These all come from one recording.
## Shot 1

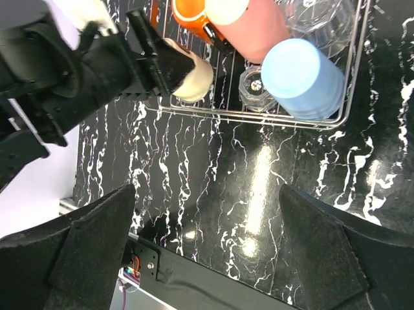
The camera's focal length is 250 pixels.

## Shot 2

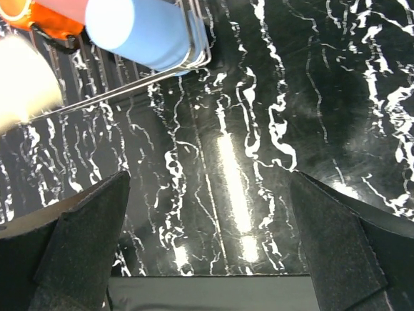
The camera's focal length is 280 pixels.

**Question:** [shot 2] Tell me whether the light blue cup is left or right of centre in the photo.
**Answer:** Left.

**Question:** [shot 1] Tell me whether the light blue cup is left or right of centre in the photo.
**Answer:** Right.

